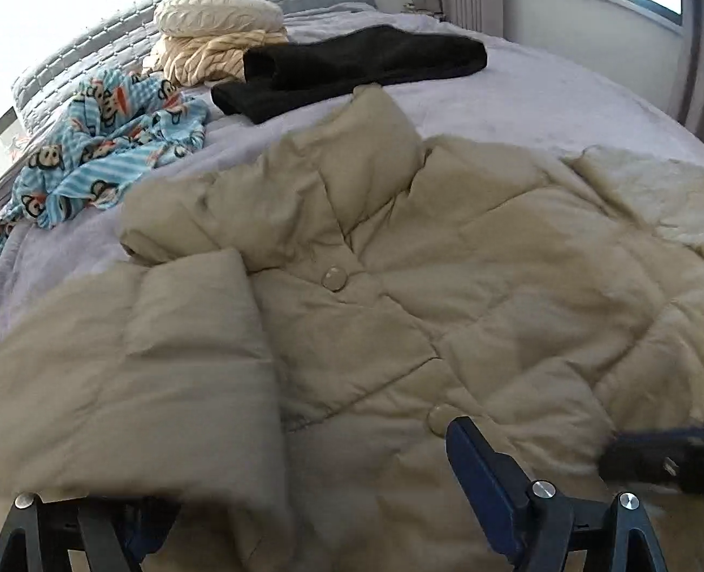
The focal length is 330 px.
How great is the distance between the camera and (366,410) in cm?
12.4

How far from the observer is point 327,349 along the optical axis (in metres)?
0.148

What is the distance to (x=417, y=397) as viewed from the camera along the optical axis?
0.417ft

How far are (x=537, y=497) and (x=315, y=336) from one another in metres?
0.118

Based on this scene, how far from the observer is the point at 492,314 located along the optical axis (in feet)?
0.490

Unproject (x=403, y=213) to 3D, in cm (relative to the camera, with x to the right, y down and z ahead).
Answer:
(3.3, -4.7, 20.8)

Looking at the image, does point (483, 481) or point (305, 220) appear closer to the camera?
point (483, 481)

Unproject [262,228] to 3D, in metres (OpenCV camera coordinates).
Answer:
(-0.053, -0.035, 0.191)

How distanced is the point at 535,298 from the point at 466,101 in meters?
0.364

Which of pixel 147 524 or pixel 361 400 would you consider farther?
pixel 361 400

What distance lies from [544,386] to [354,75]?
0.483 metres

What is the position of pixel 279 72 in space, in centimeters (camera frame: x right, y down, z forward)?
(-9.6, -31.5, 40.4)

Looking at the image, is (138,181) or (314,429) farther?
(138,181)

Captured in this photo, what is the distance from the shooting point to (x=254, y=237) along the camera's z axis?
19.0cm

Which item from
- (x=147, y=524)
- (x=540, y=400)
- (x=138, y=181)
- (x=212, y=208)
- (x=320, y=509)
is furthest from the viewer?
(x=138, y=181)

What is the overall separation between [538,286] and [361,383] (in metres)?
0.102

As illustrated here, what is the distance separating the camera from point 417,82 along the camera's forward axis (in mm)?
447

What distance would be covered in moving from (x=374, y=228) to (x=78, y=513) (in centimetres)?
20.0

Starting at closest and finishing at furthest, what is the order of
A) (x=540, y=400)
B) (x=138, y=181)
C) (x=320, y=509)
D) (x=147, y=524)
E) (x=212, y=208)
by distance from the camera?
(x=147, y=524), (x=320, y=509), (x=540, y=400), (x=212, y=208), (x=138, y=181)

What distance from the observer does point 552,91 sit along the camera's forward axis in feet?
1.470

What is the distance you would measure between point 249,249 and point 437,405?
0.439 feet

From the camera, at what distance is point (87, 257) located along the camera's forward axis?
0.849ft

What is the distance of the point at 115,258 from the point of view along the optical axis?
0.249m
